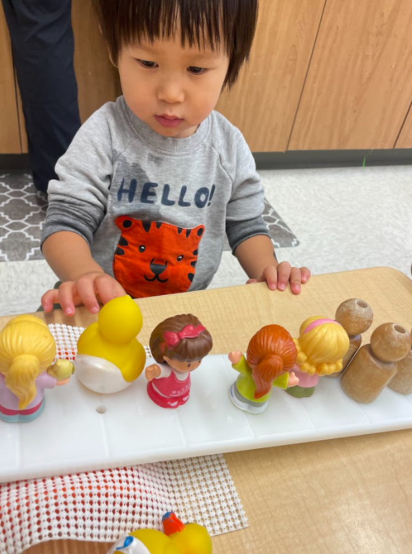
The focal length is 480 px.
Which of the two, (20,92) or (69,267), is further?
(20,92)

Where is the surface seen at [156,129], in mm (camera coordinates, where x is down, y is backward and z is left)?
(-209, -691, 71)

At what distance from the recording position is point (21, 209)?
1.63 m

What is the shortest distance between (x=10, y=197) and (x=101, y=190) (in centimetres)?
111

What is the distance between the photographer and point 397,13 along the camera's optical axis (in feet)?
5.88

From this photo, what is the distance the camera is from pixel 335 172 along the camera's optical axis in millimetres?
2172

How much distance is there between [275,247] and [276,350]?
1229 mm

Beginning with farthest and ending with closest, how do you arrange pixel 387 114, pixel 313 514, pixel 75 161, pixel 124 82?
1. pixel 387 114
2. pixel 75 161
3. pixel 124 82
4. pixel 313 514

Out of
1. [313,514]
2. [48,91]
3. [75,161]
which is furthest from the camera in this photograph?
[48,91]

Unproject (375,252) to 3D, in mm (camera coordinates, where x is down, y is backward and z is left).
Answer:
(-87, -1691, -593)

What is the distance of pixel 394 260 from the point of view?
166 centimetres

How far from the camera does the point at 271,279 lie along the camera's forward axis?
66 centimetres

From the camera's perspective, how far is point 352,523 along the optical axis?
1.37 feet

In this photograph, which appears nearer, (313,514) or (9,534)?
(9,534)

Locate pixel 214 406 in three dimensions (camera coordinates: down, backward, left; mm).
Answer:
(125, -465, -8)

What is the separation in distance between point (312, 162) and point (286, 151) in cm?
16

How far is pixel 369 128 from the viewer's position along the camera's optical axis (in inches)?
83.2

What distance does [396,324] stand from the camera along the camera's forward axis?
1.55 feet

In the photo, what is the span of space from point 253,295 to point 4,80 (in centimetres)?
137

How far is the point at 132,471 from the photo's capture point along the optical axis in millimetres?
408

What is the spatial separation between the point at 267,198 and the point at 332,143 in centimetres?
47

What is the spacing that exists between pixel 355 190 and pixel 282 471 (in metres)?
1.78
